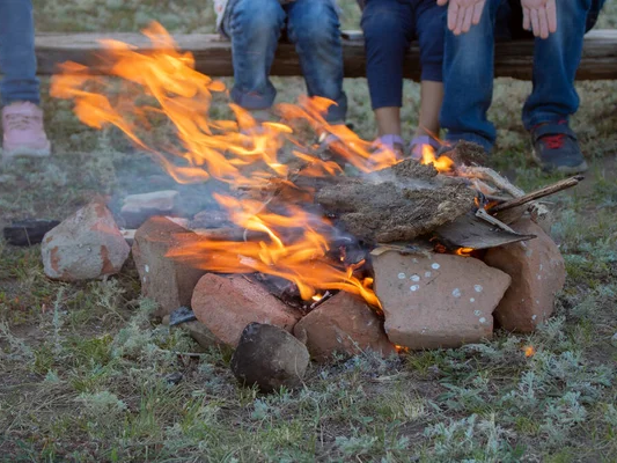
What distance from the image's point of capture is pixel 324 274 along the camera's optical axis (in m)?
3.05

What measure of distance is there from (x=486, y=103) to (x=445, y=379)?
8.52 ft

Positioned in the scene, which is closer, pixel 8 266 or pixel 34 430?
pixel 34 430

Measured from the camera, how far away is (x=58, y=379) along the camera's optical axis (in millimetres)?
2697

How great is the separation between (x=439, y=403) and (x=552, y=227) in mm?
1807

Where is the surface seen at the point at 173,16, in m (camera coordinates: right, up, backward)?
(-1.48, 2.34, -8.46)

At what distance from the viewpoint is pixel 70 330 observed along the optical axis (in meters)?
3.18

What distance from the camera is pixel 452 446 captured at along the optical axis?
2218mm

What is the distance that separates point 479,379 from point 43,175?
3.55 meters

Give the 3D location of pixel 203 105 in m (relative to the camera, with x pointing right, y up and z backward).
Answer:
(-0.63, 0.75, -4.64)

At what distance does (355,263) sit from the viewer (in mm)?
3050

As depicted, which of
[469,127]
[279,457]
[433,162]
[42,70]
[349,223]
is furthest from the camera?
[42,70]

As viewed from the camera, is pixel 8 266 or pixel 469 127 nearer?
pixel 8 266

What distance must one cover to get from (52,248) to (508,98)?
447 centimetres

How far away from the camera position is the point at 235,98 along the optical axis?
5111mm

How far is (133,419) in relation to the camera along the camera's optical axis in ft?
8.01

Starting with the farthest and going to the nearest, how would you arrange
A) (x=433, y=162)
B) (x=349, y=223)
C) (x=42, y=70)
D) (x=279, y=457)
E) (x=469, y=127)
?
(x=42, y=70) > (x=469, y=127) > (x=433, y=162) > (x=349, y=223) > (x=279, y=457)

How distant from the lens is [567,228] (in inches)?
156

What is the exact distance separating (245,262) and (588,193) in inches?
100

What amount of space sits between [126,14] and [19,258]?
530 cm

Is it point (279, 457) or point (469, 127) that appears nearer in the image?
point (279, 457)

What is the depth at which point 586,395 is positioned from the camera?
247 cm

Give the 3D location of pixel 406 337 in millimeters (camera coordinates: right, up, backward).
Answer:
(356, -383, -2793)
